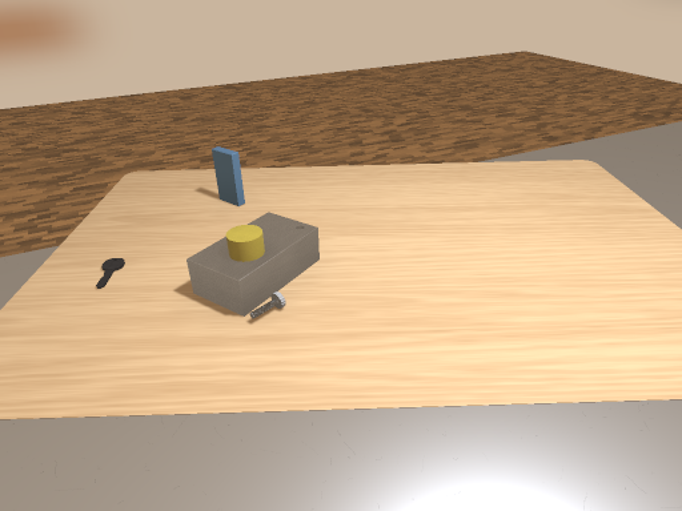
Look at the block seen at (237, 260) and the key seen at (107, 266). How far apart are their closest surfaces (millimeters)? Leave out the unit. 85
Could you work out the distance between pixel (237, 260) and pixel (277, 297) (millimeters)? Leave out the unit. 47
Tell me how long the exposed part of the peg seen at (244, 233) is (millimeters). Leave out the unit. 19
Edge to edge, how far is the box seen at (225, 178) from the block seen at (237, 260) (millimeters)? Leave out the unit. 101
